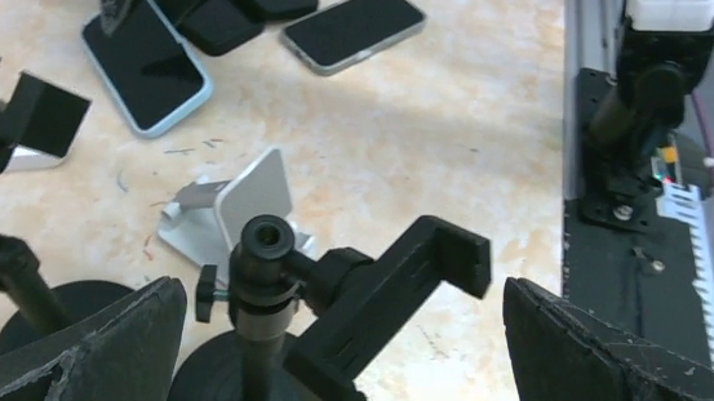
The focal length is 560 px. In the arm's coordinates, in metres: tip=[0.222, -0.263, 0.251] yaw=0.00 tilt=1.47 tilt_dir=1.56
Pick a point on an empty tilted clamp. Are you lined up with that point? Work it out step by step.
Empty tilted clamp: pixel (391, 301)
Going straight down, the gripper lands at: (338, 316)
Gap right in the image ≈ 0.016 m
Gap up in the image ≈ 0.008 m
Image right, in the arm's axes = (cos(yaw), sin(yaw)) = (cos(0.00), sin(0.00)) = (1.000, 0.000)
Image up, in the arm's axes = (-sin(yaw), cos(yaw)) = (0.000, 1.000)
Move = gap right × image right + gap up × image up = 0.016 × (1.000, 0.000) + 0.008 × (0.000, 1.000) = (0.016, 0.008) m
New position = tip + move = (0.222, -0.263) + (0.016, 0.008) = (0.238, -0.255) m
Length of the move = √(0.016² + 0.008²) = 0.018 m
Lined up (within 0.02 m)? 0.018 < 0.02, so yes
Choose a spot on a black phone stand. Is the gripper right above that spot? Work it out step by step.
Black phone stand: pixel (269, 301)
Going straight down, the gripper lands at: (338, 316)
Gap right in the image ≈ -0.023 m
Gap up in the image ≈ 0.022 m
Image right, in the arm's axes = (cos(yaw), sin(yaw)) = (cos(0.00), sin(0.00)) = (1.000, 0.000)
Image up, in the arm's axes = (-sin(yaw), cos(yaw)) = (0.000, 1.000)
Move = gap right × image right + gap up × image up = -0.023 × (1.000, 0.000) + 0.022 × (0.000, 1.000) = (-0.023, 0.022) m
New position = tip + move = (0.222, -0.263) + (-0.023, 0.022) = (0.199, -0.241) m
Length of the move = √((-0.023)² + 0.022²) = 0.032 m
Lined up (within 0.02 m)? 0.032 ≥ 0.02, so no
